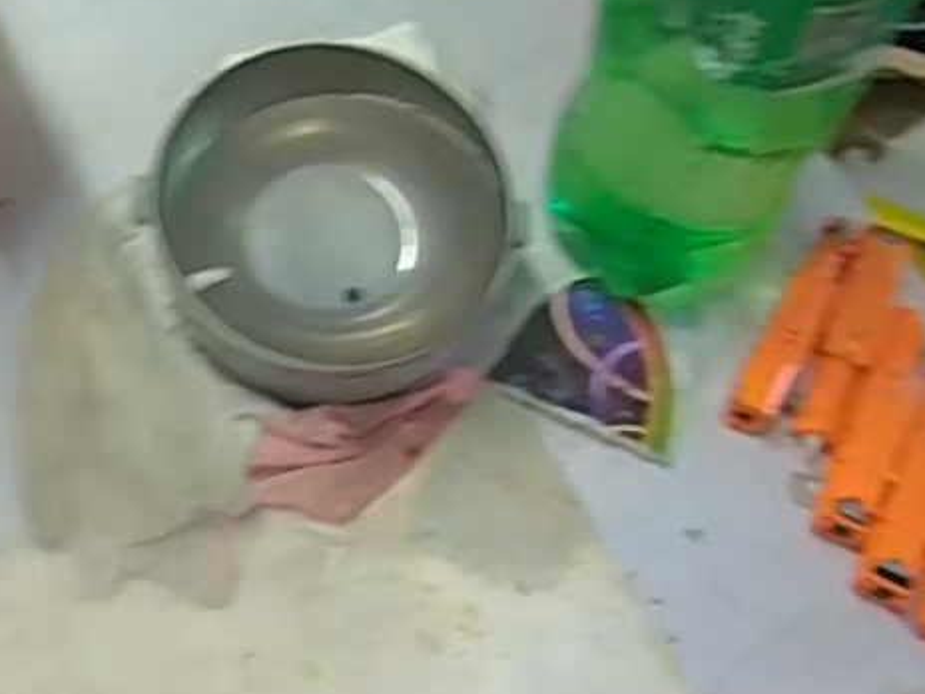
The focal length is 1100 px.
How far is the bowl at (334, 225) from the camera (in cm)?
46.7
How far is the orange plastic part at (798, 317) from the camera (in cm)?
49.6
